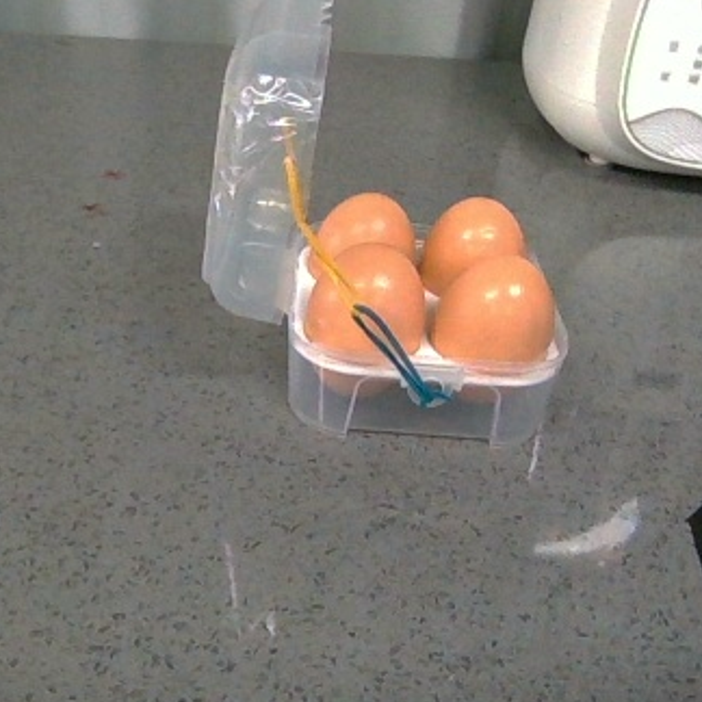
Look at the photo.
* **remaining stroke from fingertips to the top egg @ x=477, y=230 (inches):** 9.0
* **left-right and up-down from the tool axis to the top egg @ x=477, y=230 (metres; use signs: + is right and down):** [+0.073, +0.067]
